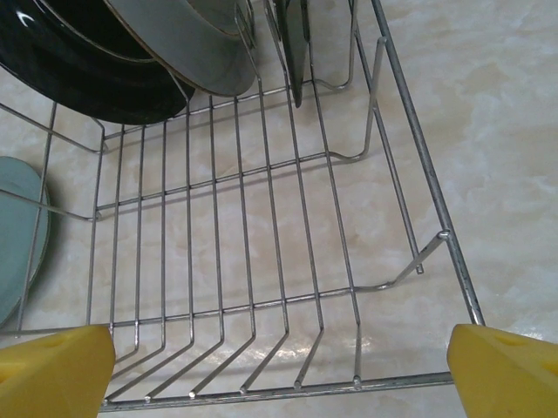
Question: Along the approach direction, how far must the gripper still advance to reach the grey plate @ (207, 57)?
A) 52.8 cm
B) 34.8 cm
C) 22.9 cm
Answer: C)

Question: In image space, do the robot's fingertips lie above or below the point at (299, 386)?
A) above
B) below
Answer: A)

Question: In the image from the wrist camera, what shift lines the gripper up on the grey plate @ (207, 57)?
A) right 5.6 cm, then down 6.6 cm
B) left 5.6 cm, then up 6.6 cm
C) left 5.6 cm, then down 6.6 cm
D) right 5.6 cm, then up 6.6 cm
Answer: B)

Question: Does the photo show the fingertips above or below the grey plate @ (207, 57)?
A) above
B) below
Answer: B)

